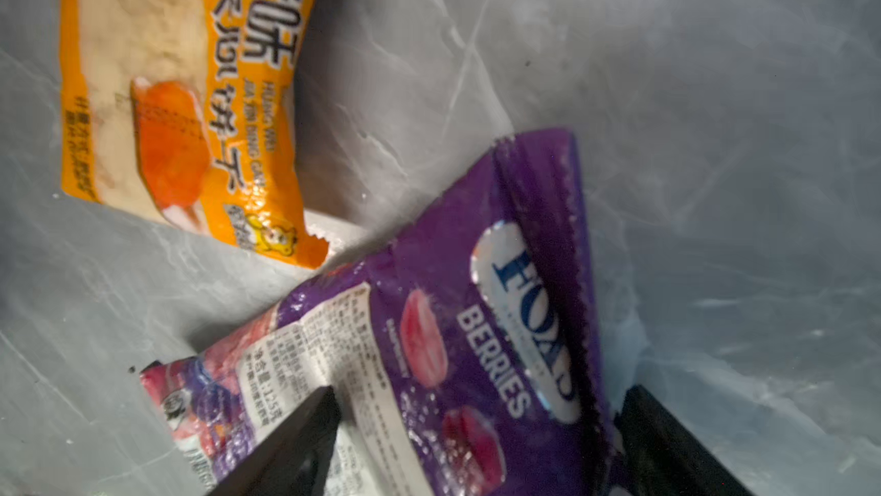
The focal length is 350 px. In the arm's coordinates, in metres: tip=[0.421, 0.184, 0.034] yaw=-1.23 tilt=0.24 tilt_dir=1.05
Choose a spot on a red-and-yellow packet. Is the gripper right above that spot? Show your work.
Red-and-yellow packet: pixel (185, 15)
Spot straight below the gripper: (475, 404)
Offset right in the image ≈ -0.064 m
Offset up in the image ≈ 0.092 m
Image right, in the arm's axes = (cos(yaw), sin(yaw)) = (cos(-1.23), sin(-1.23)) = (0.334, -0.942)
Image up, in the arm's axes = (-sin(yaw), cos(yaw)) = (0.942, 0.334)
Move = offset right × image right + offset up × image up = -0.064 × (0.334, -0.942) + 0.092 × (0.942, 0.334) = (0.065, 0.091) m
New position = tip + move = (0.421, 0.184) + (0.065, 0.091) = (0.486, 0.275) m
Length of the move = √(0.065² + 0.091²) = 0.112 m
Lined up (within 0.02 m)? 0.112 ≥ 0.02, so no
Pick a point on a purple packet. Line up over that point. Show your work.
Purple packet: pixel (458, 359)
Spot straight below the gripper: (475, 404)
Offset right in the image ≈ -0.002 m
Offset up in the image ≈ 0.020 m
Image right, in the arm's axes = (cos(yaw), sin(yaw)) = (cos(-1.23), sin(-1.23)) = (0.334, -0.942)
Image up, in the arm's axes = (-sin(yaw), cos(yaw)) = (0.942, 0.334)
Move = offset right × image right + offset up × image up = -0.002 × (0.334, -0.942) + 0.020 × (0.942, 0.334) = (0.018, 0.009) m
New position = tip + move = (0.421, 0.184) + (0.018, 0.009) = (0.439, 0.193) m
Length of the move = √(0.018² + 0.009²) = 0.02012 m
Lined up to begin with (within 0.02 m)? 0.02012 ≥ 0.02, so no
